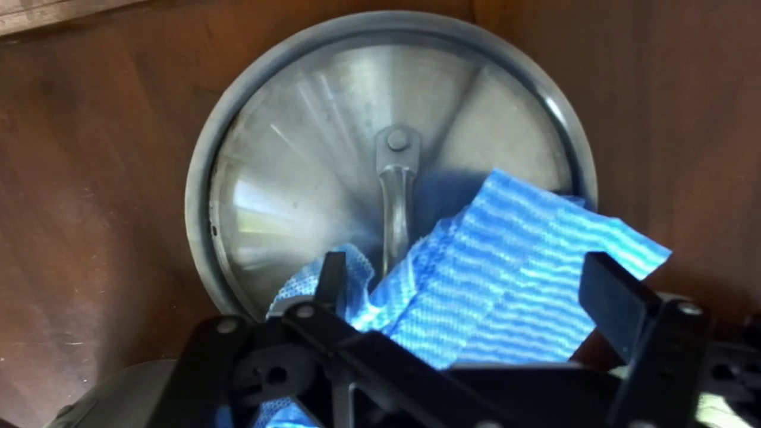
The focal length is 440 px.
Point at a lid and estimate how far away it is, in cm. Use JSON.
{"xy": [321, 172], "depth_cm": 20.3}
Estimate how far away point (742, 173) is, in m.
0.208
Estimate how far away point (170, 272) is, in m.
0.226
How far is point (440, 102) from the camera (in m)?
0.189
